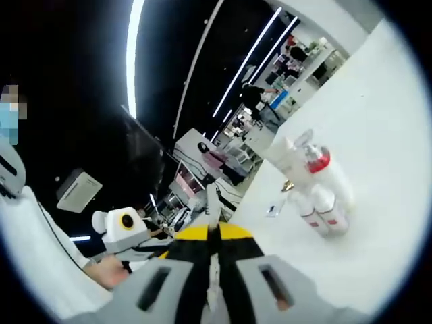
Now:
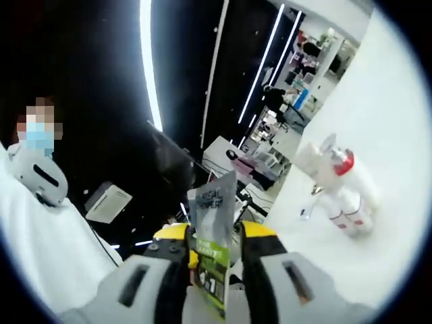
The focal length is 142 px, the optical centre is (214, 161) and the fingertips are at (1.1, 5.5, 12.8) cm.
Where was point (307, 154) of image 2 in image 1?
[280, 148]
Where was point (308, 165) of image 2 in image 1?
[280, 160]
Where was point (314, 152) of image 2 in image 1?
[288, 146]
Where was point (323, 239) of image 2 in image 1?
[294, 237]
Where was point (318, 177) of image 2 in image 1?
[290, 173]
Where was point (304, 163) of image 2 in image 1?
[276, 157]
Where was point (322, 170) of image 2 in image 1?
[296, 166]
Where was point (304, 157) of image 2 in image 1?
[277, 151]
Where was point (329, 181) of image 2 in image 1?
[302, 178]
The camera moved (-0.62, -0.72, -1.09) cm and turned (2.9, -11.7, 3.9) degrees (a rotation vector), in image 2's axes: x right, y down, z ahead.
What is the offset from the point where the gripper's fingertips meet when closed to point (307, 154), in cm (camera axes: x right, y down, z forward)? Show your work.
In image 1: (280, 148)
Lens distortion: too large to triangulate
Estimated depth ~ 18.4 cm
Right of the camera ~ 14.2 cm
Down from the camera ~ -1.0 cm
Offset = (right, down, depth) - fingertips = (14.2, -1.0, 18.4) - (1.1, 5.5, 12.8) = (13.1, -6.5, 5.6) cm
Between the fingers? no
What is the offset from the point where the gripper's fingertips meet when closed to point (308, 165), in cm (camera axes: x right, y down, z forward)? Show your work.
In image 1: (280, 160)
Lens distortion: too large to triangulate
Estimated depth ~ 19.1 cm
Right of the camera ~ 14.9 cm
Down from the camera ~ 0.8 cm
Offset = (right, down, depth) - fingertips = (14.9, 0.8, 19.1) - (1.1, 5.5, 12.8) = (13.8, -4.7, 6.3) cm
Between the fingers? no
